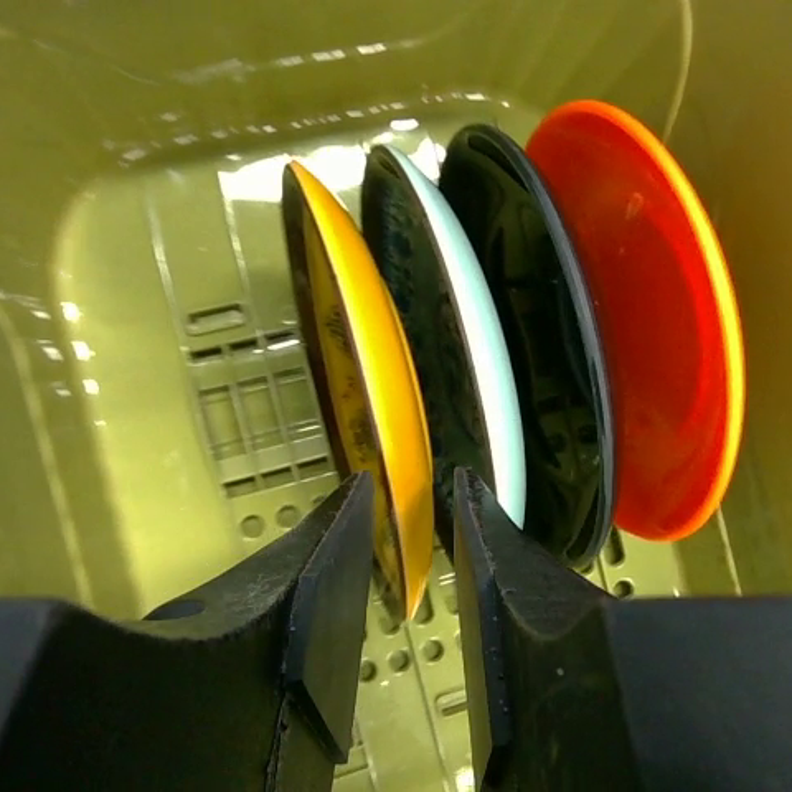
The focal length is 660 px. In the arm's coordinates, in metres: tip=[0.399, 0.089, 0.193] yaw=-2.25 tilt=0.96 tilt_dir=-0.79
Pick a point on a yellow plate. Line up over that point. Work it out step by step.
Yellow plate: pixel (363, 375)
Spot straight below the gripper: (411, 484)
Offset right in the picture ≈ -0.011 m
Offset up in the picture ≈ 0.025 m
Picture right, in the arm's axes = (cos(yaw), sin(yaw)) = (cos(-2.25), sin(-2.25)) = (-0.628, -0.778)
Picture up, in the arm's axes = (-sin(yaw), cos(yaw)) = (0.778, -0.628)
Move = offset right · picture right + offset up · picture up = -0.011 · (-0.628, -0.778) + 0.025 · (0.778, -0.628) = (0.026, -0.007) m
Target = tip + move = (0.399, 0.089) + (0.026, -0.007) = (0.425, 0.082) m
Distance to move = √(0.026² + (-0.007)²) = 0.027 m
Lined up before the move (within 0.02 m)? 0.027 ≥ 0.02, so no
